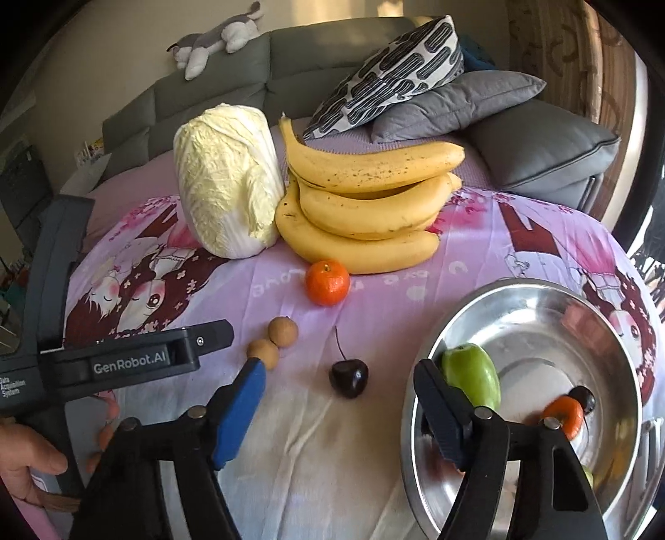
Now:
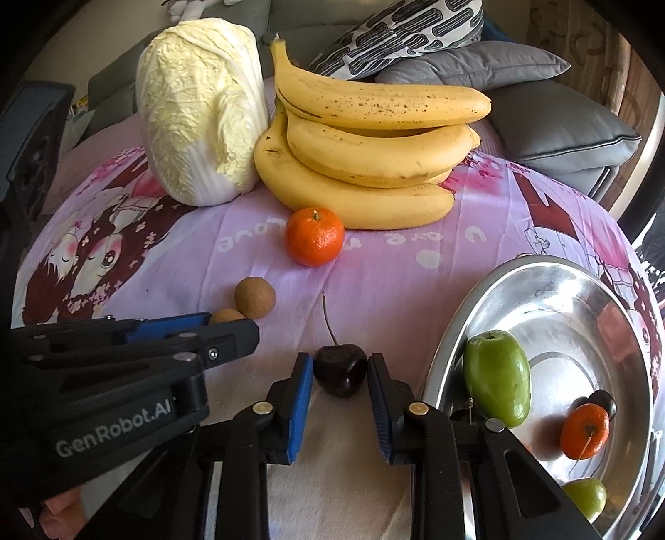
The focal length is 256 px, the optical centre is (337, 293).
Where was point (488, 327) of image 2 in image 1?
[461, 341]
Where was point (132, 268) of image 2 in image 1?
[178, 309]
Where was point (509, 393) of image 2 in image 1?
[476, 388]
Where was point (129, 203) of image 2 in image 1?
[166, 253]
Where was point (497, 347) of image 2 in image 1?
[464, 355]
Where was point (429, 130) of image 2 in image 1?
[412, 186]
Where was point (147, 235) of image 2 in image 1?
[188, 282]
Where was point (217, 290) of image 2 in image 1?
[255, 326]
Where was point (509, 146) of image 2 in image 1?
[496, 176]
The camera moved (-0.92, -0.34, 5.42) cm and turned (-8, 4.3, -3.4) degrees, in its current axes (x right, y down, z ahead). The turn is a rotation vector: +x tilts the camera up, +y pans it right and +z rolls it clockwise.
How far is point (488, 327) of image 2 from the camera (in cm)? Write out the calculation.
Same point in image 1: (461, 341)
Lens distortion: too large to triangulate
Depth by eye ~ 13.2 cm
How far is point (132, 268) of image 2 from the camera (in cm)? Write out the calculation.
Same point in image 1: (178, 309)
Lens distortion: too large to triangulate
Depth by eye ~ 17.4 cm
